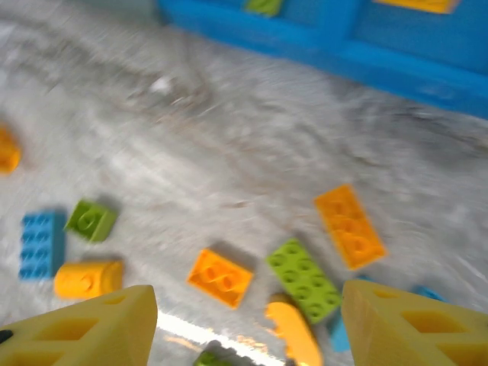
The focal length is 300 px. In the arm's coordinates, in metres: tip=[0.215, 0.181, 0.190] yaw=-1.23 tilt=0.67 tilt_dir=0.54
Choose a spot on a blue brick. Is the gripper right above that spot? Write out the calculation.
Blue brick: pixel (43, 235)
Spot straight below the gripper: (277, 266)
Error right in the picture ≈ -0.219 m
Error up in the picture ≈ 0.030 m
Picture right, in the arm's axes = (cos(yaw), sin(yaw)) = (cos(-1.23), sin(-1.23)) = (0.334, -0.942)
Picture up, in the arm's axes = (-sin(yaw), cos(yaw)) = (0.942, 0.334)
Move = error right × picture right + error up × picture up = -0.219 × (0.334, -0.942) + 0.030 × (0.942, 0.334) = (-0.045, 0.216) m
Target = tip + move = (0.215, 0.181) + (-0.045, 0.216) = (0.170, 0.397) m
Length of the move = √((-0.045)² + 0.216²) = 0.221 m
Lined up (within 0.02 m)? 0.221 ≥ 0.02, so no
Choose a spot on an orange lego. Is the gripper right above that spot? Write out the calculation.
Orange lego: pixel (358, 243)
Spot straight below the gripper: (277, 266)
Error right in the picture ≈ 0.065 m
Error up in the picture ≈ 0.017 m
Picture right, in the arm's axes = (cos(yaw), sin(yaw)) = (cos(-1.23), sin(-1.23)) = (0.334, -0.942)
Picture up, in the arm's axes = (-sin(yaw), cos(yaw)) = (0.942, 0.334)
Move = error right × picture right + error up × picture up = 0.065 × (0.334, -0.942) + 0.017 × (0.942, 0.334) = (0.038, -0.056) m
Target = tip + move = (0.215, 0.181) + (0.038, -0.056) = (0.253, 0.125) m
Length of the move = √(0.038² + (-0.056)²) = 0.068 m
Lined up (within 0.02 m)? 0.068 ≥ 0.02, so no
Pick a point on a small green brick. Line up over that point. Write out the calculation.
Small green brick: pixel (303, 280)
Spot straight below the gripper: (277, 266)
Error right in the picture ≈ 0.020 m
Error up in the picture ≈ -0.011 m
Picture right, in the arm's axes = (cos(yaw), sin(yaw)) = (cos(-1.23), sin(-1.23)) = (0.334, -0.942)
Picture up, in the arm's axes = (-sin(yaw), cos(yaw)) = (0.942, 0.334)
Move = error right × picture right + error up × picture up = 0.020 × (0.334, -0.942) + (-0.011) × (0.942, 0.334) = (-0.004, -0.023) m
Target = tip + move = (0.215, 0.181) + (-0.004, -0.023) = (0.211, 0.158) m
Length of the move = √((-0.004)² + (-0.023)²) = 0.023 m
Lined up already (within 0.02 m)? 0.023 ≥ 0.02, so no
